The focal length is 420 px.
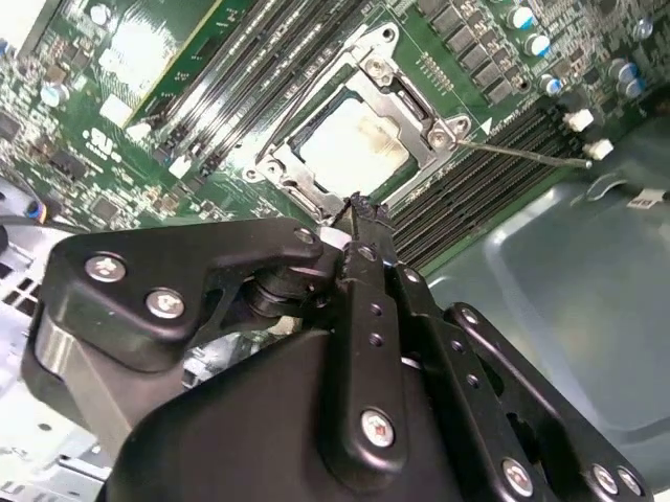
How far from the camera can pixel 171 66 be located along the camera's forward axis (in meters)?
0.16

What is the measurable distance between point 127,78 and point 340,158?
0.347 ft

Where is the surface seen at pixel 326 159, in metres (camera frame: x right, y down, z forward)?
(-0.003, -0.044, 0.206)

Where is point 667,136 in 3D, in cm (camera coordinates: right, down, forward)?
(15.5, -5.2, 19.0)

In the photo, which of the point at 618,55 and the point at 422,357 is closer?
the point at 422,357

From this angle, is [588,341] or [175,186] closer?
[588,341]

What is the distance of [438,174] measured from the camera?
0.22 meters

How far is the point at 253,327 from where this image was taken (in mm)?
106

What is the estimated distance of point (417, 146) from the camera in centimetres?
20.3

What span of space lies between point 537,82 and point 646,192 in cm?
7.0

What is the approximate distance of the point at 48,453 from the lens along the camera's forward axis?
8.51 inches

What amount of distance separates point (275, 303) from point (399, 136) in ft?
0.41

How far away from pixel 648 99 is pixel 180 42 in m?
0.22

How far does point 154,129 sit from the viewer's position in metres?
0.20

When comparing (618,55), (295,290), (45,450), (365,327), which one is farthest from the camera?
(45,450)

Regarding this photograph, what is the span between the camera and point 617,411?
13.8 cm

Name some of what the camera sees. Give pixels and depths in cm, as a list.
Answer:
- thin metal lever (529, 154): 20.5 cm
- cpu (351, 142): 20.1 cm

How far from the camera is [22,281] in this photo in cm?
25.6
